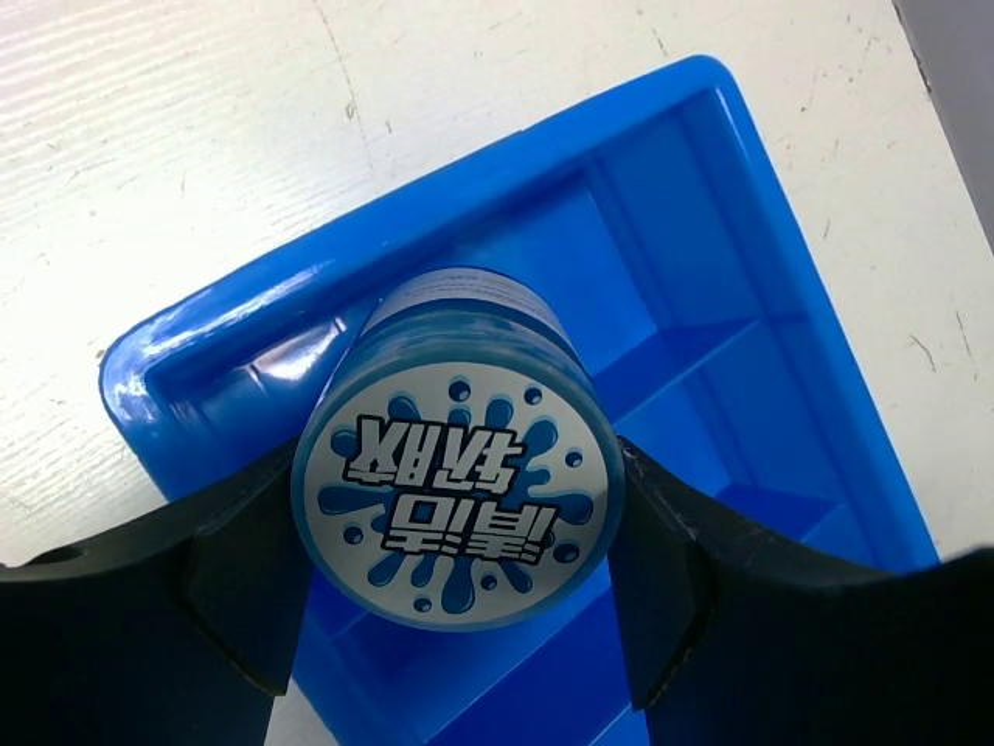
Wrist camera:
gripper advance to level with the blue tray located at (x=233, y=319)	0.01 metres
the blue tray located at (x=233, y=319) side-to-side offset	0.05 metres to the left
fingertips → the round blue-white disc located at (x=458, y=467)	0.04 metres
